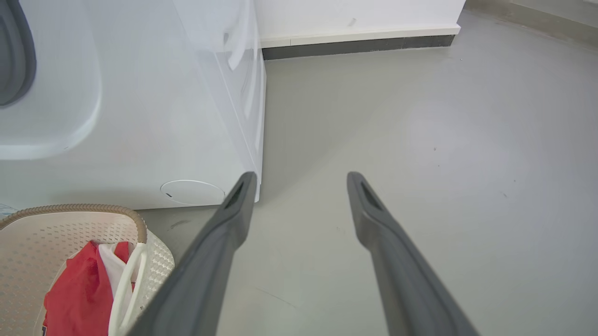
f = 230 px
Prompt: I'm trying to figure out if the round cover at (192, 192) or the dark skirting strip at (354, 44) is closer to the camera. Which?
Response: The round cover

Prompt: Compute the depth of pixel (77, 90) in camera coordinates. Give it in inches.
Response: About 10.1 in

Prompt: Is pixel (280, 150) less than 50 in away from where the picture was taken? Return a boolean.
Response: True

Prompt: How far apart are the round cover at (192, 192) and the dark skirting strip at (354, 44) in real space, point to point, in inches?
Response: About 28.5 in

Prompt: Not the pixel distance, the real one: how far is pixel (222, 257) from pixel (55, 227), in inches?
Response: About 21.2 in

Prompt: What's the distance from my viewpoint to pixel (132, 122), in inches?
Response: About 10.9 in

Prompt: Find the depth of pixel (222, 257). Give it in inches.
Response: About 2.8 in

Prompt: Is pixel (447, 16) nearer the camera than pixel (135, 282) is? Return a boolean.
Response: False

